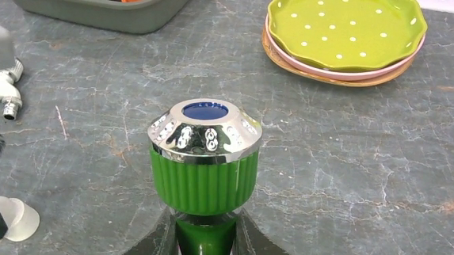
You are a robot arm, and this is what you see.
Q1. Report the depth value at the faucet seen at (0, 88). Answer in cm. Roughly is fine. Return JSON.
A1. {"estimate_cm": 42}

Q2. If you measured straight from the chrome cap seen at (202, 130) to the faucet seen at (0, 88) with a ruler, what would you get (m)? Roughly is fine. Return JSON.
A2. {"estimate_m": 0.45}

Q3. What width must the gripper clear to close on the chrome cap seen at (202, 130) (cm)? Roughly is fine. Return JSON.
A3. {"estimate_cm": 4}

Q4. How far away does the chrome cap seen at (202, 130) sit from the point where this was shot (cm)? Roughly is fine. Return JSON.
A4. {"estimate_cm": 9}

